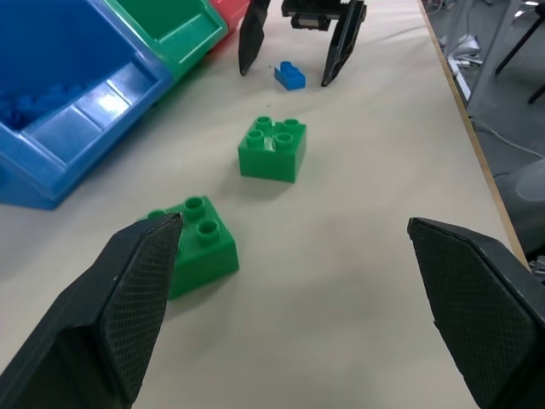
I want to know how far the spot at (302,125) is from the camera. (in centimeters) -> 19.1 cm
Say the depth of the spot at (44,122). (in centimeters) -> 15.1 cm
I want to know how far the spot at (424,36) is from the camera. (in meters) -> 0.355 m
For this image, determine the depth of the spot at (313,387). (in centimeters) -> 10.3 cm
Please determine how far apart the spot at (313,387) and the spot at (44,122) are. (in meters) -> 0.157 m
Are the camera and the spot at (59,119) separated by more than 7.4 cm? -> Yes
